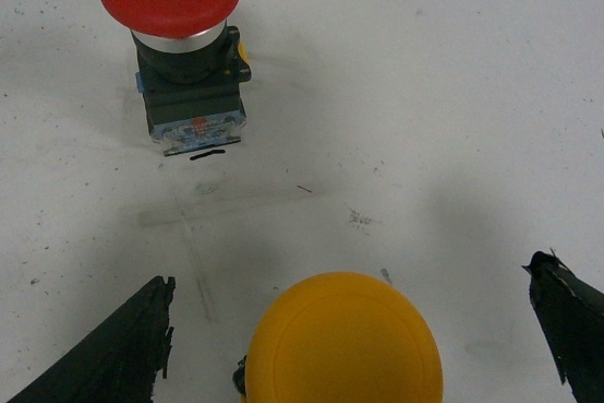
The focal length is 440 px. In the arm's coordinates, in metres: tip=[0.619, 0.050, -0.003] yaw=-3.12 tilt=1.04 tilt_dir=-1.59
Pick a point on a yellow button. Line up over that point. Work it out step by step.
Yellow button: pixel (341, 356)
Spot straight below the gripper: (331, 277)
Gap right in the picture ≈ 0.000 m
Gap up in the picture ≈ -0.019 m
Picture right, in the arm's axes = (cos(yaw), sin(yaw)) = (cos(-3.12), sin(-3.12)) = (-1.000, -0.022)
Picture up, in the arm's axes = (-sin(yaw), cos(yaw)) = (0.022, -1.000)
Move = gap right × picture right + gap up × picture up = 0.000 × (-1.000, -0.022) + (-0.019) × (0.022, -1.000) = (0.000, 0.019) m
Target = tip + move = (0.619, 0.050) + (0.000, 0.019) = (0.619, 0.069) m
Length of the move = √(0.000² + 0.019²) = 0.019 m
Already lined up (within 0.02 m)? 0.019 < 0.02, so yes
